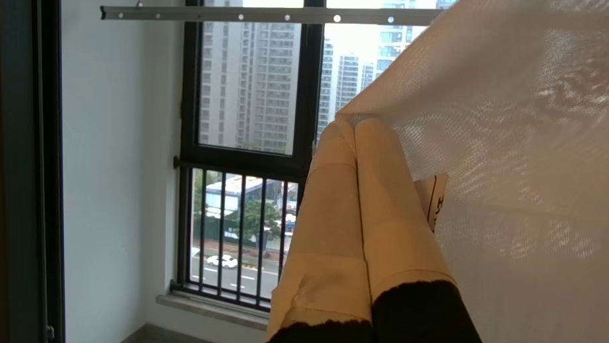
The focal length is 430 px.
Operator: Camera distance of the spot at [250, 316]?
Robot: 232.6 cm.
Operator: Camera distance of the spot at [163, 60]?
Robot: 228.3 cm.
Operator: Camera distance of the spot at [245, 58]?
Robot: 220.9 cm.
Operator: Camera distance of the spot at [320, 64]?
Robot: 211.6 cm.
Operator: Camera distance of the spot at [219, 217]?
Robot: 239.4 cm.
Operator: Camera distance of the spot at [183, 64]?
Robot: 231.6 cm.
